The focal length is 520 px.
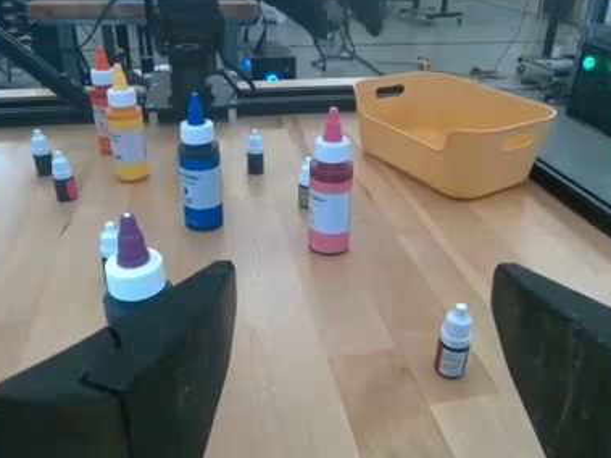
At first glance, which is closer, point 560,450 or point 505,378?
point 560,450

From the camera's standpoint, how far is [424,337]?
34.1 cm

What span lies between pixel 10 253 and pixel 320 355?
268 millimetres

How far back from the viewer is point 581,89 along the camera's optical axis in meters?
3.133

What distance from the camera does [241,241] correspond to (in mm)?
441

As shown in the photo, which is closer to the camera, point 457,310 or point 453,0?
point 457,310

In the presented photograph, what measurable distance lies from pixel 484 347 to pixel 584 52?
3.358 m

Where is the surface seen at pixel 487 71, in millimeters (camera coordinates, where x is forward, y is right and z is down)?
(3510, 1250, -1078)

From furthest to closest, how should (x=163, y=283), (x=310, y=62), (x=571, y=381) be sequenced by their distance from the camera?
(x=310, y=62) → (x=163, y=283) → (x=571, y=381)

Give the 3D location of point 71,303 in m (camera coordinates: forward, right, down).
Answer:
(0.367, -0.162, 0.052)

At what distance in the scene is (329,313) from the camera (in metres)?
0.361

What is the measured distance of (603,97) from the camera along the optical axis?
117.92 inches

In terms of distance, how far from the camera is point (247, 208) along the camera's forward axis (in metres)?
0.492

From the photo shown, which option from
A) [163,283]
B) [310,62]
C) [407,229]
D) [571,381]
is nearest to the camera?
[571,381]

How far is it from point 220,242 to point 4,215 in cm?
20.6

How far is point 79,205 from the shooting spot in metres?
0.492

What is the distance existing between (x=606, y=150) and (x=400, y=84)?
263.3cm

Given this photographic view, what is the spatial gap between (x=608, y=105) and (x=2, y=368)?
3.387m

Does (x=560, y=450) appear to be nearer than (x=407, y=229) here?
Yes

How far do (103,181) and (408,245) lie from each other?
316mm

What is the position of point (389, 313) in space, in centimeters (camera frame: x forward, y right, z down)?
(36.2, 5.8, 5.8)

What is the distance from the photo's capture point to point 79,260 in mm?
415

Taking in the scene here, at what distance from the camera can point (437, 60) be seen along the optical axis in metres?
3.525
